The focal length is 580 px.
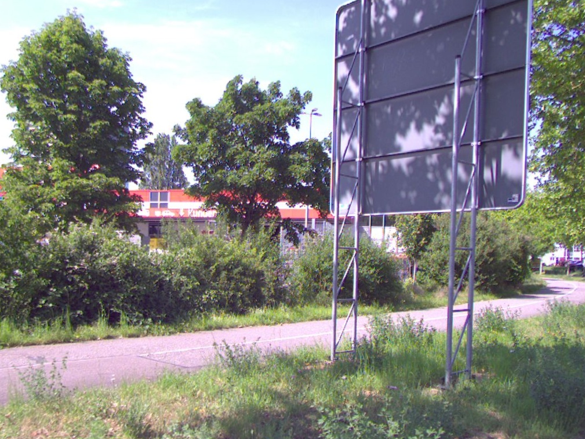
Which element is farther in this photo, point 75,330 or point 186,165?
point 186,165

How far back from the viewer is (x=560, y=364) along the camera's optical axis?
8.08 meters

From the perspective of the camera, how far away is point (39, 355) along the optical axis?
801cm

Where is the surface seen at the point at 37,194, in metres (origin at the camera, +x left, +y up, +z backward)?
(8.70, 0.86, -18.77)

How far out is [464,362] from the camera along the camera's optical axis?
26.6 feet

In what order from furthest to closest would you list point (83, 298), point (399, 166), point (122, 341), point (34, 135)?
point (34, 135) → point (83, 298) → point (122, 341) → point (399, 166)

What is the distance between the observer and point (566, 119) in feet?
60.5

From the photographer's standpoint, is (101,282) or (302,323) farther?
(302,323)

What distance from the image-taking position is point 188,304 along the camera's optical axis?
13112 mm

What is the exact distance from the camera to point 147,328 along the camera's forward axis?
36.4ft

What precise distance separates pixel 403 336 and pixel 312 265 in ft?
31.2

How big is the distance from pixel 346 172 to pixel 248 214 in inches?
627

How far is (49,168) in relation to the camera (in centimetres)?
1836

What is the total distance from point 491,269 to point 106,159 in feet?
62.9

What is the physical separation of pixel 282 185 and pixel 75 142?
756cm

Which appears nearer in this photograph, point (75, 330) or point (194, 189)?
point (75, 330)

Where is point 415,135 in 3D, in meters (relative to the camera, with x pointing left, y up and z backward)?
(-1.63, 1.08, -8.29)

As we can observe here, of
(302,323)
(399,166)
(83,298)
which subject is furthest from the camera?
(302,323)

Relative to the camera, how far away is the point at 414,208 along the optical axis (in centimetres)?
823

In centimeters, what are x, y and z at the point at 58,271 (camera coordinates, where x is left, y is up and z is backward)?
(471, -99, -1103)

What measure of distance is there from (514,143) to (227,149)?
15124 millimetres

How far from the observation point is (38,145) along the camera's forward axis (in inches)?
715

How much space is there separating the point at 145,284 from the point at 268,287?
442cm
